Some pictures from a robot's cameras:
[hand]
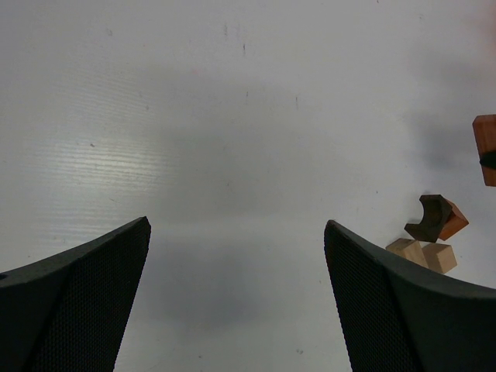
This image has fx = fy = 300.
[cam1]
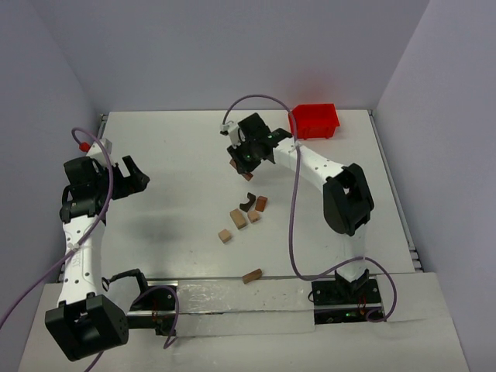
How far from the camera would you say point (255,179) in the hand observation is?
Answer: 34.7 centimeters
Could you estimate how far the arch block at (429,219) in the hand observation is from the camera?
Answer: 42.1 centimeters
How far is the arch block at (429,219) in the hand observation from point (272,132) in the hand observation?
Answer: 25.8 centimeters
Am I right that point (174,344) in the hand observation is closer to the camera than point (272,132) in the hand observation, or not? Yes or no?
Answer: yes
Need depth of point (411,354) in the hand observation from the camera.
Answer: 6.9 centimeters
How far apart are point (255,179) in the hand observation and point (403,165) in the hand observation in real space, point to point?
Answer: 22.5 centimeters
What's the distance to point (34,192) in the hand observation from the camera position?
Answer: 27.3 centimeters
